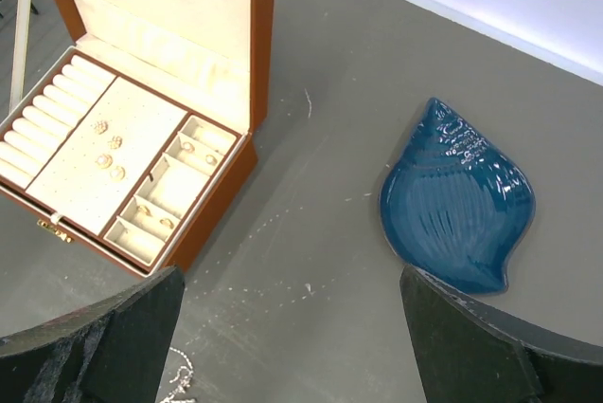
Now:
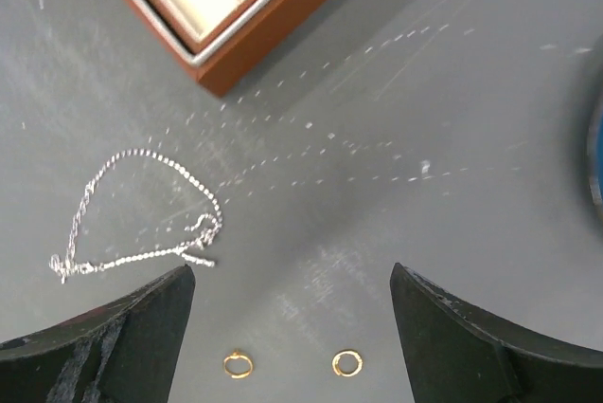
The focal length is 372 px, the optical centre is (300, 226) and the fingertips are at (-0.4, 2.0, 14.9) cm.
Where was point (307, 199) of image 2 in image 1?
[243, 333]
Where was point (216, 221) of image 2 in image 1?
[189, 369]
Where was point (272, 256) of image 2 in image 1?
[232, 381]
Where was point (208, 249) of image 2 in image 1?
[188, 391]
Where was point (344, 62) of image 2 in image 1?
[239, 247]
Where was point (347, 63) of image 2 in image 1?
[241, 247]
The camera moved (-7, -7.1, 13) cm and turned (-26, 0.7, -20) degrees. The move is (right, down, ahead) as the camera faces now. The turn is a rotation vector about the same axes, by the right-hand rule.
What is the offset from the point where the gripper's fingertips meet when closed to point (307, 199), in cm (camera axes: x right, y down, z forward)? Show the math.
Match in image 1: (243, 333)
Lens distortion: small
With the camera's turn undone = (243, 333) rotated by (26, -0.7, 20) degrees = (236, 138)
Parallax in x = 236 − 307 = -71 px
Pixels from centre = 236 − 300 = -64 px
Depth = (focal length × move right − pixels from centre × move ahead) / parallax = (372 × (-7) − (-64) × 13) / (-71) = (-2604 − (-832)) / (-71) = -1772 / (-71) = 25.0 cm
Right of the camera = (x − centre x) × depth / focal length = (307 − 300) × 25.0 / 372 = 0.5 cm
Down from the camera = (y − centre y) × depth / focal length = (199 − 226) × 25.0 / 372 = -1.8 cm
From the fingertips = (right, down, depth) − fingertips = (0.5, -1.8, 25.0) − (-0.4, 2.0, 14.9) = (0.9, -3.8, 10.1) cm
If I closed now, would that point be between the fingertips? no
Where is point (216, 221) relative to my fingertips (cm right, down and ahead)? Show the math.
Match in image 1: (189, 369)
Lens distortion: small
With the camera's turn undone = (189, 369) rotated by (26, -0.7, 20) degrees = (177, 152)
Parallax in y = 152 − 221 = -69 px
Pixels from centre = 152 − 226 = -74 px
Depth = (focal length × move down − pixels from centre × move ahead) / parallax = (372 × (-7.1) − (-74) × 13) / (-69) = (-2641.2 − (-962)) / (-69) = -1679.2 / (-69) = 24.3 cm
Right of the camera = (x − centre x) × depth / focal length = (216 − 300) × 24.3 / 372 = -5.5 cm
Down from the camera = (y − centre y) × depth / focal length = (221 − 226) × 24.3 / 372 = -0.3 cm
From the fingertips = (right, down, depth) − fingertips = (-5.5, -0.3, 24.3) − (-0.4, 2.0, 14.9) = (-5.1, -2.3, 9.4) cm
If I closed now, would that point be between the fingertips? no
